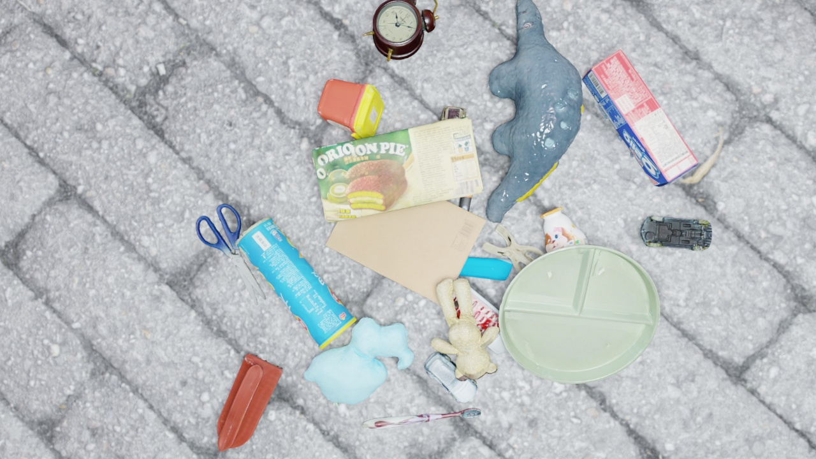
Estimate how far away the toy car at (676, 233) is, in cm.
88.4
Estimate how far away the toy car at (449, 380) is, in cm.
90.1
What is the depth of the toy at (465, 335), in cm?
87.0
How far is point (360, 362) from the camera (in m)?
0.876
